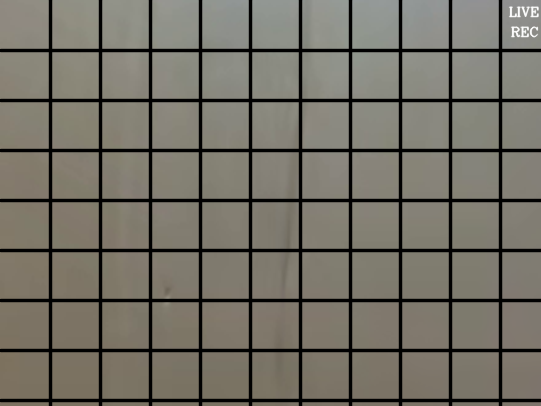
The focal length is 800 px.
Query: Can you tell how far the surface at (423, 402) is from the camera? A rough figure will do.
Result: Around 63 cm.
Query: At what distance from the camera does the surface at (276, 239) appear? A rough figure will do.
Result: Around 65 cm.
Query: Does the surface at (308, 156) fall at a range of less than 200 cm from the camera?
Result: Yes.
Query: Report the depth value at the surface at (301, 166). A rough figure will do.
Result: Around 64 cm.
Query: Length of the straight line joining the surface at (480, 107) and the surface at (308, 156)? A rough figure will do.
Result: Around 13 cm.
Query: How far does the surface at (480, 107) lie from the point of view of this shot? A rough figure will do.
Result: Around 62 cm.
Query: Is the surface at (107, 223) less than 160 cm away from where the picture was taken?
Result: Yes.
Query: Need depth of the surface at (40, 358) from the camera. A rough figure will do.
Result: Around 68 cm.
